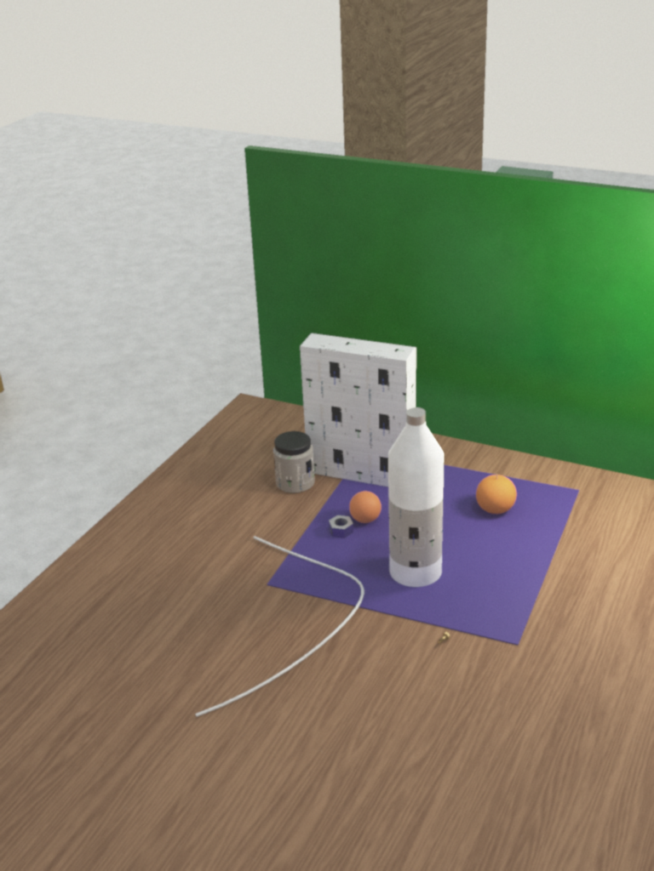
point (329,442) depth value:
211 cm
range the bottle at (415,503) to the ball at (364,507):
23 cm
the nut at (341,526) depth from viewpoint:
197 cm
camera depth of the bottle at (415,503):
177 cm
